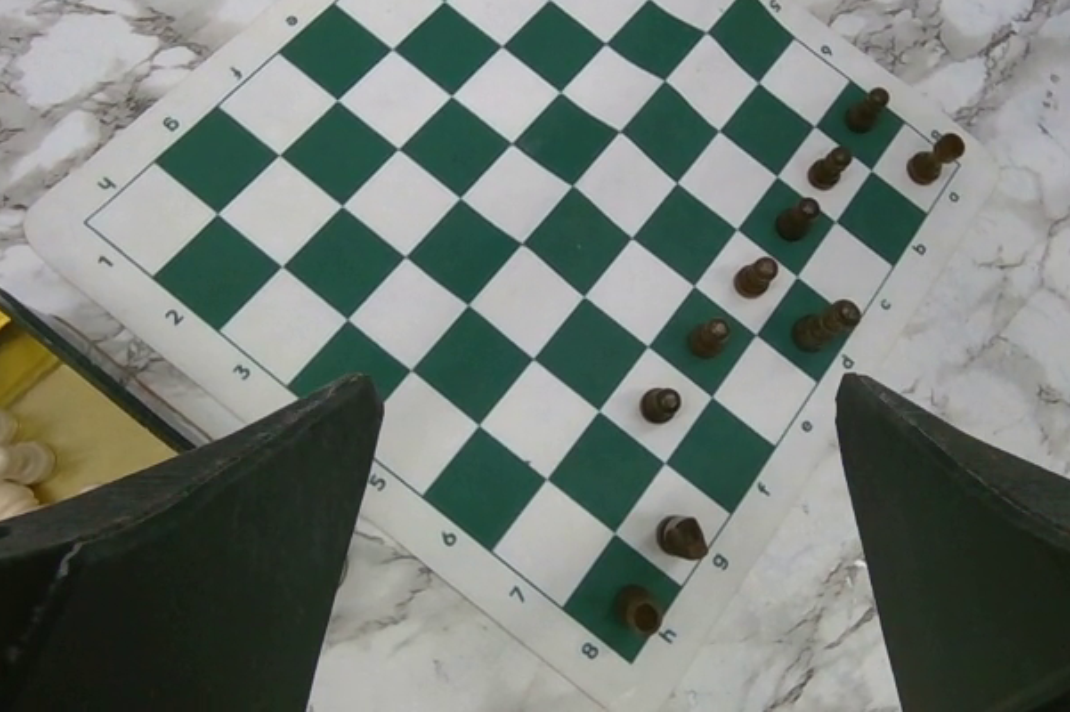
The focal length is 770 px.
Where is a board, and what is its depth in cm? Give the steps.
Position in the image: (444, 196)
Edges: (267, 12), (827, 452)
Apparent size = √((827 - 267)² + (452 - 12)²) = 712 px
Actual size ≈ 33.5 cm
Distance from the camera = focal length × actual size / apparent size = 770 × 33.5 / 712 = 36.2 cm
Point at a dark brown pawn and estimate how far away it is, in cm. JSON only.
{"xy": [753, 276], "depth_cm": 35.3}
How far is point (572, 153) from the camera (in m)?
0.371
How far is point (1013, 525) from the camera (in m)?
0.080
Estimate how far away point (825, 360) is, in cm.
36.8
